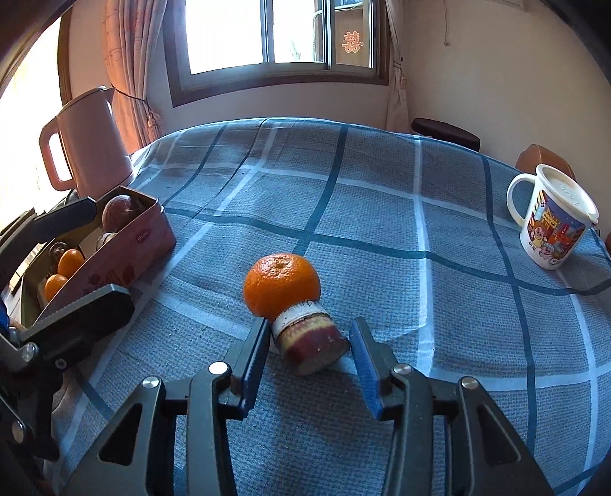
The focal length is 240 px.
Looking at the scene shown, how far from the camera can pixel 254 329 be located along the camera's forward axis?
0.344 ft

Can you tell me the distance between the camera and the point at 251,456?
87mm

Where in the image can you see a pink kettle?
[92,141]

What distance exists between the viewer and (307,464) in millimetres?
85

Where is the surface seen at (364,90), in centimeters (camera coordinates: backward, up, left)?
(-150.4, 142.0, -46.6)

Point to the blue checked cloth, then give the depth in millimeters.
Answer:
(382, 214), 229 millimeters

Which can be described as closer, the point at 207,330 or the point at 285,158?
the point at 207,330

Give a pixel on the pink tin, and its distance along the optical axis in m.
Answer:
[126,244], 0.156 m

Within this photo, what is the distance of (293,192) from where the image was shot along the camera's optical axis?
0.258 m

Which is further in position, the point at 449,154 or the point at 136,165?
the point at 136,165

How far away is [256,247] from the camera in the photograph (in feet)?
0.641

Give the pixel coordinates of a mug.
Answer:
(553, 225)

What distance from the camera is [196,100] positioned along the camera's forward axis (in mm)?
853

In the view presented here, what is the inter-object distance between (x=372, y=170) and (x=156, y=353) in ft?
0.953

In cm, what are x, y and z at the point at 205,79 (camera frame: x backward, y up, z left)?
(-83.9, 93.9, 52.5)

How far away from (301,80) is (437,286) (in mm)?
1538

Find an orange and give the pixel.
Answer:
(282, 285)

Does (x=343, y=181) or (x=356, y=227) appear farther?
(x=343, y=181)

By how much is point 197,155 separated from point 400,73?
2.164m

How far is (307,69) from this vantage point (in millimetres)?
1176

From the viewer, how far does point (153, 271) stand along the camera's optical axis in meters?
0.178

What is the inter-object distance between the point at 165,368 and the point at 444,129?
2.010 metres
